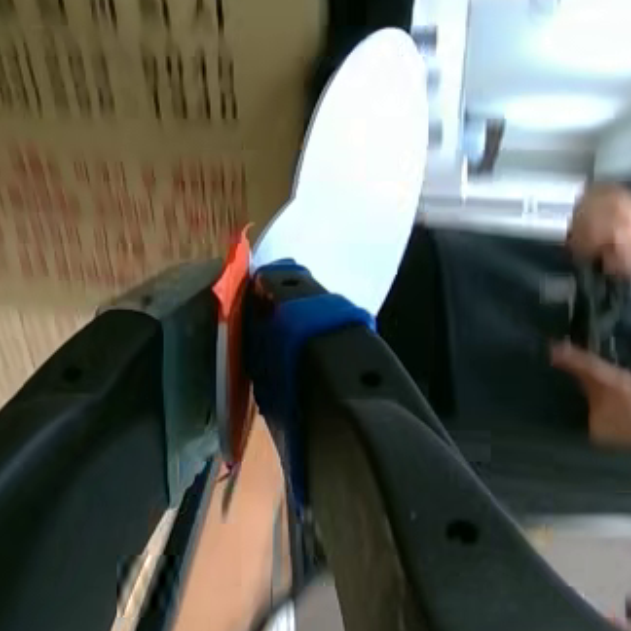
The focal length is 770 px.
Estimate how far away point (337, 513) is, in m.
0.085
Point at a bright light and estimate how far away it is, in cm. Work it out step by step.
Location: (534, 113)
Endpoints: (503, 112), (616, 112)
Span in the image = 616 - 503 = 113 px
True span ≈ 47.1 cm
Depth = focal length × true span / span in the image = 770 × 47.1 / 113 = 320.9 cm
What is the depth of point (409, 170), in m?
0.171
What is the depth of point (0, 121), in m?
0.157
